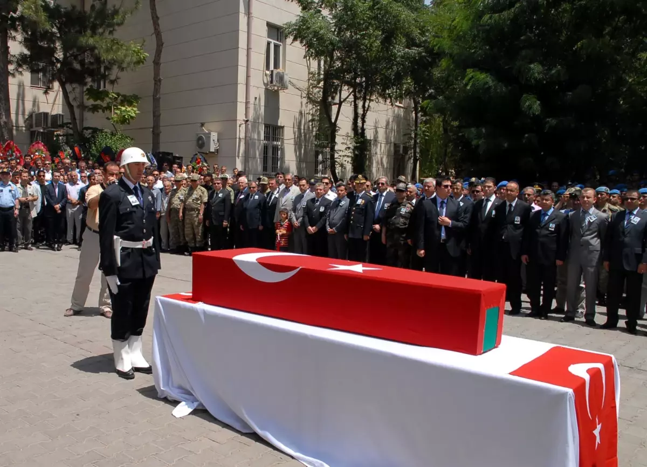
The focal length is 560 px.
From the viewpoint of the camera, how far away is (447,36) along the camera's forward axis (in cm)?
1788

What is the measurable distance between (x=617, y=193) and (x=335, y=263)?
805 cm

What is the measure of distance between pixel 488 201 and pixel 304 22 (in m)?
13.7

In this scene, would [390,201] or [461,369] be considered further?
[390,201]

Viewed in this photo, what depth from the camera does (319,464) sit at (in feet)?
12.1

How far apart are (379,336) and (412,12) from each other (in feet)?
68.1

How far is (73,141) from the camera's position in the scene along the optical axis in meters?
24.0

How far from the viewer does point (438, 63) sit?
21656mm

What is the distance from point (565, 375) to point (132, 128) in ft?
82.8

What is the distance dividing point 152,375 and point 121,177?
192 centimetres

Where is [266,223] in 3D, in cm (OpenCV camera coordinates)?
(-128, -22, 1272)

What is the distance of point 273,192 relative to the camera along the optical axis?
42.3 feet

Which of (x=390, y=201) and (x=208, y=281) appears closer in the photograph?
(x=208, y=281)

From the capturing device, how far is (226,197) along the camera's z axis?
1341 cm

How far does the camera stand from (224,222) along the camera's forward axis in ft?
44.0

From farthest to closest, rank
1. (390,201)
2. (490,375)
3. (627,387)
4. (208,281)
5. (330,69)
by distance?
(330,69) > (390,201) > (627,387) > (208,281) > (490,375)

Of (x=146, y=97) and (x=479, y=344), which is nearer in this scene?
(x=479, y=344)

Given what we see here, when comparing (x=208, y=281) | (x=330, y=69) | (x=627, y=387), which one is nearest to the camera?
(x=208, y=281)

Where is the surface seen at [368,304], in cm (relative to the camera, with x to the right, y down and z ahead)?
(28, 45, 357)

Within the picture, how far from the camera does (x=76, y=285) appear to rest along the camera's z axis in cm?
765

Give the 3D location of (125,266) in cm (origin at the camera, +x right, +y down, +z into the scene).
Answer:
(-180, 31, 516)

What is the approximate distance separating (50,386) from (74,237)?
11866 mm

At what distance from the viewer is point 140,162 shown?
532cm
